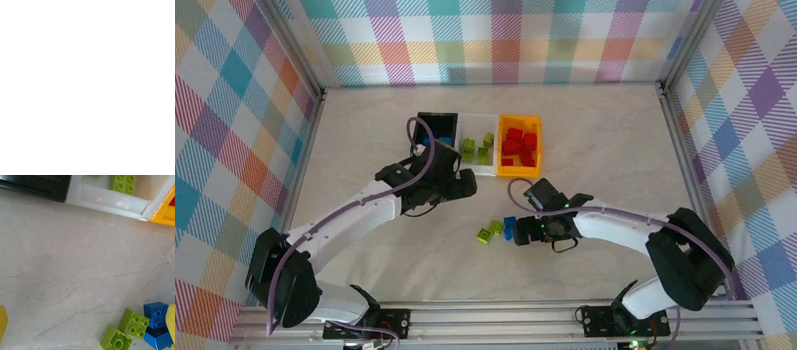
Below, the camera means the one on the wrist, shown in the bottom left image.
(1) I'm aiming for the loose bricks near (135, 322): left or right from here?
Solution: Pretty sure it's right.
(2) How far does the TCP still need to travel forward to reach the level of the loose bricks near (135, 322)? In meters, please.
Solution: 0.090 m more.
